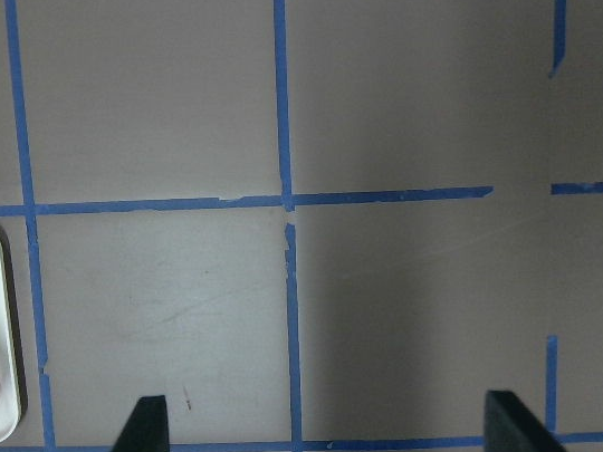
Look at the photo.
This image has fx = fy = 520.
sensor-to-spot at pixel 498,343 distance: 49.6 cm.
the spot at pixel 125,171 depth value: 47.2 cm.
the spot at pixel 411,299 observed depth: 49.1 cm.
the spot at pixel 431,98 depth value: 46.1 cm.
lens-to-spot at pixel 345,191 distance: 47.5 cm.
